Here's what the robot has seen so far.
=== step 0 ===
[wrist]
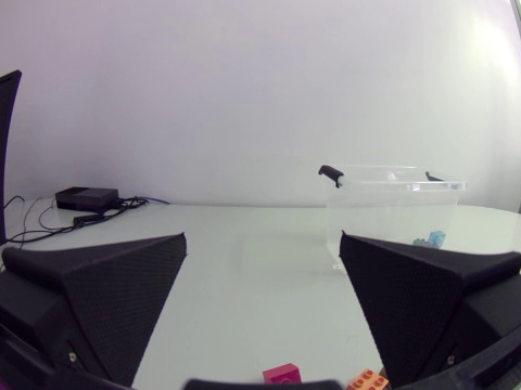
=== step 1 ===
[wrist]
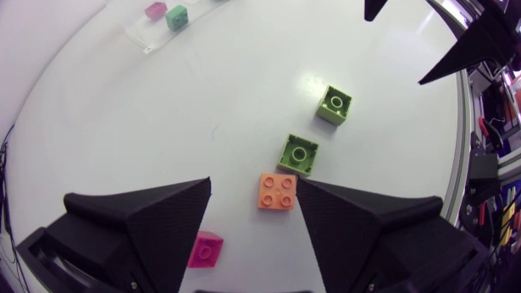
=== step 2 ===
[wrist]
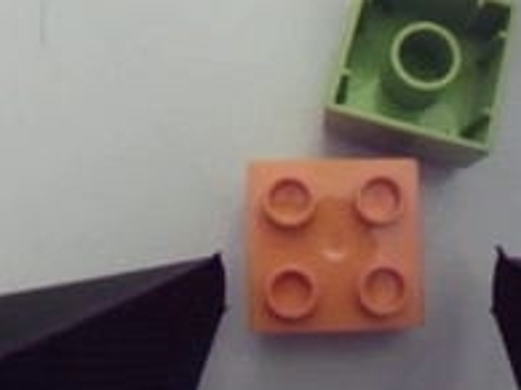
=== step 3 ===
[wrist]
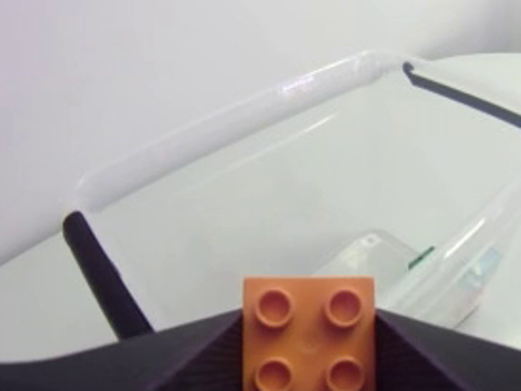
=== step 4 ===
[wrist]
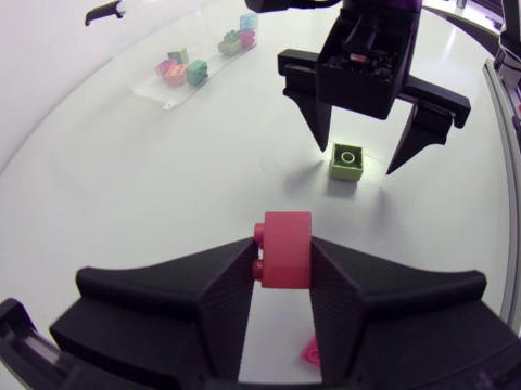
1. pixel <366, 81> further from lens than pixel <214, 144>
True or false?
False.
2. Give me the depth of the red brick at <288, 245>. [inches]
3.9
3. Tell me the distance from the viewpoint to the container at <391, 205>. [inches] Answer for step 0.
14.9
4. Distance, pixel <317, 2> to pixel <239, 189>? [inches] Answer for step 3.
15.8
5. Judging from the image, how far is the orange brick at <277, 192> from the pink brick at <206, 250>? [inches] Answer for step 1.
3.2
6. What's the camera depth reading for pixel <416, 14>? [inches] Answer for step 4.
3.9
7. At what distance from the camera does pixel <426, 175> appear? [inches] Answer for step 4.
9.2
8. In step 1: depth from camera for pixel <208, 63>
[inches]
9.0
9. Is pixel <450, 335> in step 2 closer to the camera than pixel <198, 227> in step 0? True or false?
True.
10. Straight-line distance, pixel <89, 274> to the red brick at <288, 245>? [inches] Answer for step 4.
2.9
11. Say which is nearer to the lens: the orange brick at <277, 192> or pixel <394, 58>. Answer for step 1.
orange brick at <277, 192>
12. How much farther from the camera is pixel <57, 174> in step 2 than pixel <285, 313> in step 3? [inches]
1.4
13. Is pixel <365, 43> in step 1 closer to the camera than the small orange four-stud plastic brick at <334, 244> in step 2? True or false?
False.
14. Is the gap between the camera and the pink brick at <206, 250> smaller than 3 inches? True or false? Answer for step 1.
False.
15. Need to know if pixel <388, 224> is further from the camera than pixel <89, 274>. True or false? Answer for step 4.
True.
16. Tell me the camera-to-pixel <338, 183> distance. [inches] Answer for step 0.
15.2
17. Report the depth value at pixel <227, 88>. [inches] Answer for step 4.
13.7
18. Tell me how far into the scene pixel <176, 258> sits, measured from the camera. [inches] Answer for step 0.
3.7
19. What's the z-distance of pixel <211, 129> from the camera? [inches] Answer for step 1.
7.9
